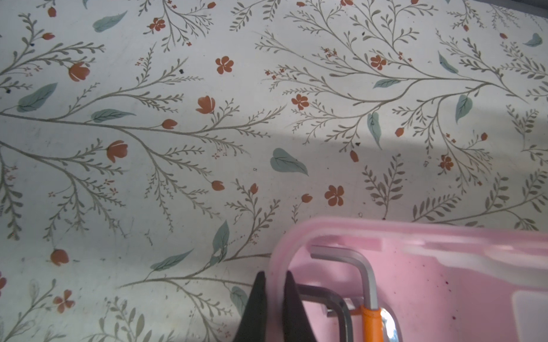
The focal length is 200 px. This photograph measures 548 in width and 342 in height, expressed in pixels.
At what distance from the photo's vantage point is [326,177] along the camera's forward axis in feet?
0.536

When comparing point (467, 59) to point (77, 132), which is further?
point (467, 59)

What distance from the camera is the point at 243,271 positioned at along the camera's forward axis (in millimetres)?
142

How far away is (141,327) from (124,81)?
0.565 feet

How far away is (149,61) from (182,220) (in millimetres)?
130

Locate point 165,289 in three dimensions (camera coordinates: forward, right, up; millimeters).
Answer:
(135, -73, -75)

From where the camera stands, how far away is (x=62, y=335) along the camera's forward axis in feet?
0.408

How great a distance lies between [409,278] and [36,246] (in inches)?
9.86

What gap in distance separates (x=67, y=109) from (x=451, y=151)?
32.4 cm

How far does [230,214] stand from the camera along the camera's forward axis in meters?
0.150

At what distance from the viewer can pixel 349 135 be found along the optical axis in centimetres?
17.4

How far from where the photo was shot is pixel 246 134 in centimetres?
16.4

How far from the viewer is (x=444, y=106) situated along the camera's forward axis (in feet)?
0.624

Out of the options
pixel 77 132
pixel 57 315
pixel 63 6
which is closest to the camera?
pixel 57 315

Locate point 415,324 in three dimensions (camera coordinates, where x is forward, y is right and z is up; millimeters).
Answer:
(132, 93, -94)

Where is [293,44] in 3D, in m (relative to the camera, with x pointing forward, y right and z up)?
(0.189, 0.019, 0.112)

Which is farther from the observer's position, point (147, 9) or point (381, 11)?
point (381, 11)

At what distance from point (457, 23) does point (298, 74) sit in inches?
7.56

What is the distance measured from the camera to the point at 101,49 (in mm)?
168

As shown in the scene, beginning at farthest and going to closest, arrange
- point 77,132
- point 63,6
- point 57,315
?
point 63,6, point 77,132, point 57,315

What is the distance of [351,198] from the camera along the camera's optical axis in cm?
16.2

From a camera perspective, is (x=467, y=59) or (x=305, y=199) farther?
(x=467, y=59)

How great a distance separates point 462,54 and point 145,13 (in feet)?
1.036
